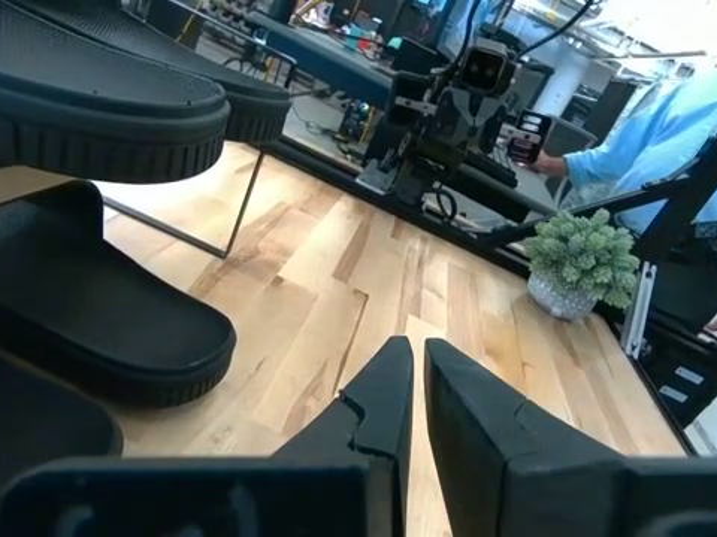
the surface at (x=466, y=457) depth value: 2.8 in
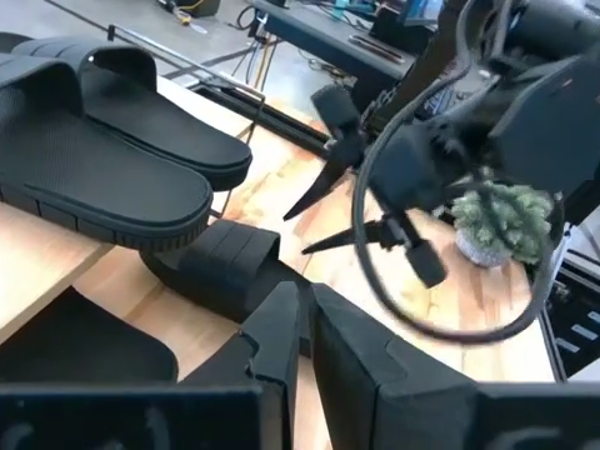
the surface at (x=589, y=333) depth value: 33.8 in
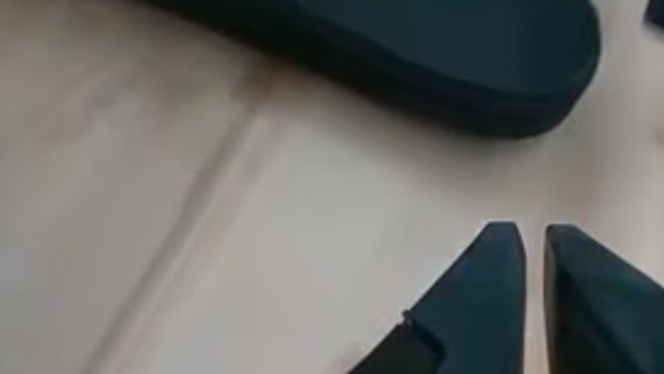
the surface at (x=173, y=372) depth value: 8.9 in
